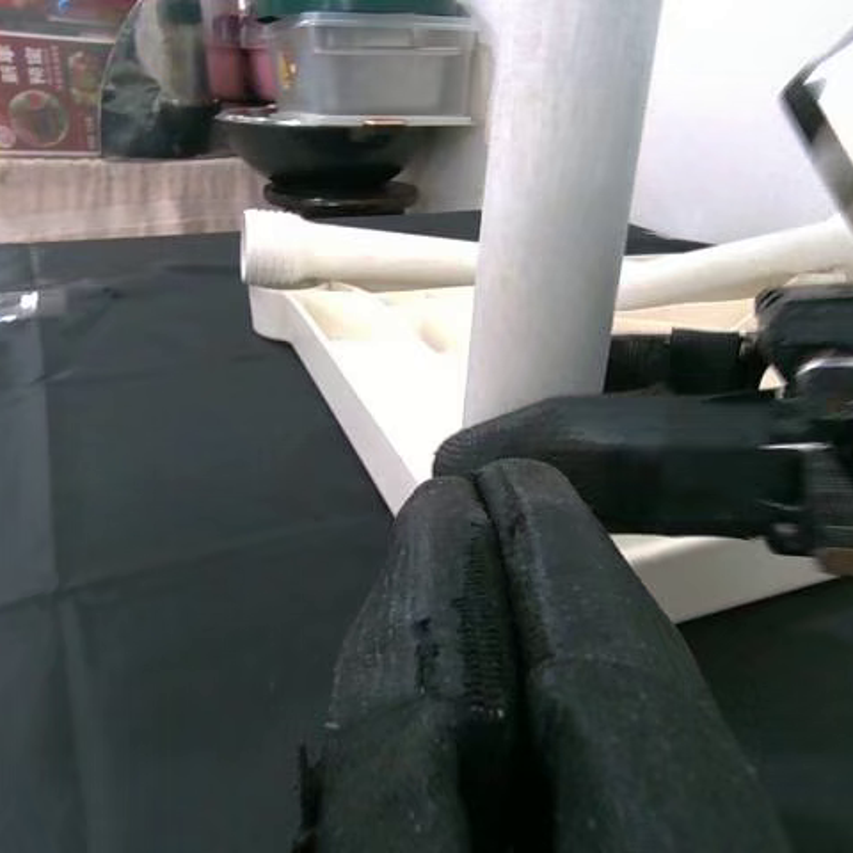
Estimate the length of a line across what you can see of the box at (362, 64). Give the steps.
True size ≈ 27.1 cm
Opposite edges: (274, 64), (469, 66)
Apparent size = √((469 - 274)² + (66 - 64)²) = 195 px
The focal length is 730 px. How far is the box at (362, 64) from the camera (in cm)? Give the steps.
Depth = focal length × true size / apparent size = 730 × 27.1 / 195 = 101.5 cm
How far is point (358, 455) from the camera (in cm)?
32.7
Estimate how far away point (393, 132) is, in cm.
96.3
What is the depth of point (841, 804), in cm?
18.4
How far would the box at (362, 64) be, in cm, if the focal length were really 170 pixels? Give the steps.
Depth = focal length × true size / apparent size = 170 × 27.1 / 195 = 23.6 cm
